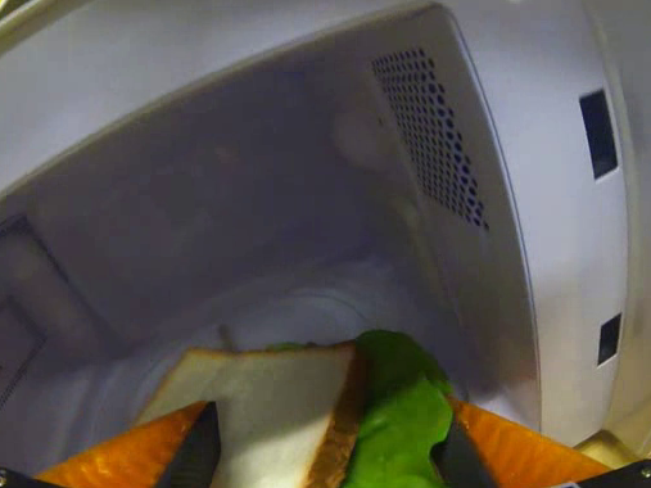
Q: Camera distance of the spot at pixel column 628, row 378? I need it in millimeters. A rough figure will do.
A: about 116 mm
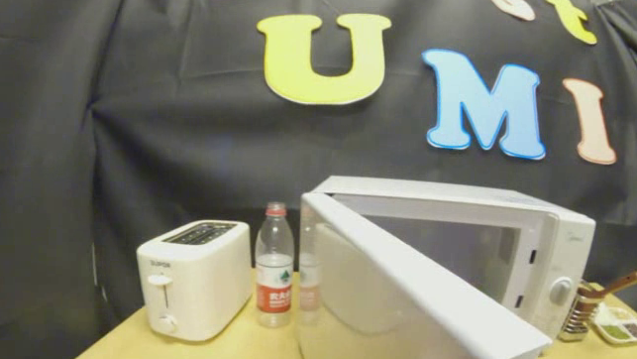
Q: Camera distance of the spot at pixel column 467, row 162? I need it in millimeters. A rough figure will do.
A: about 774 mm
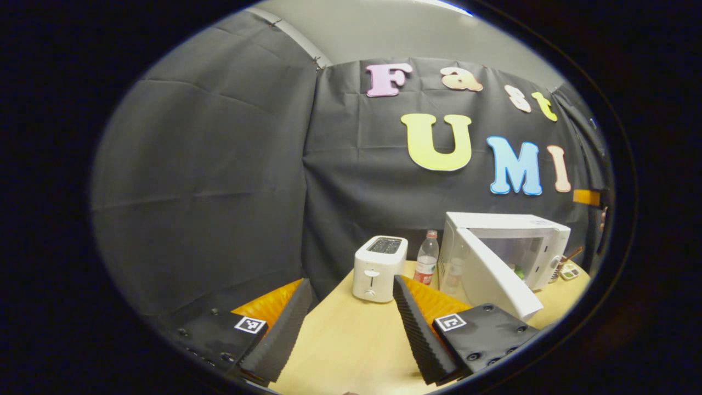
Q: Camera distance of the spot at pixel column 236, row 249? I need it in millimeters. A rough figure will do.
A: about 498 mm
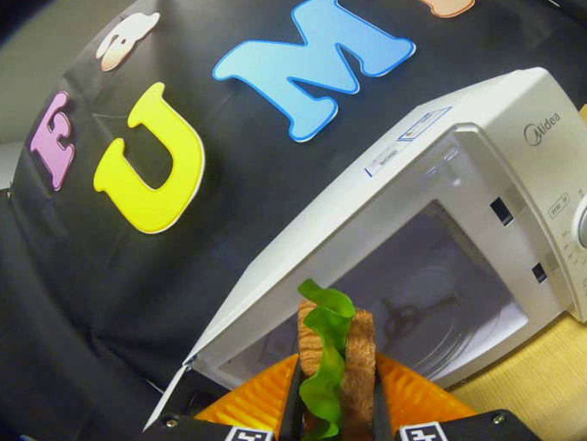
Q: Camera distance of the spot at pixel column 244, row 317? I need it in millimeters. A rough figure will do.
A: about 195 mm
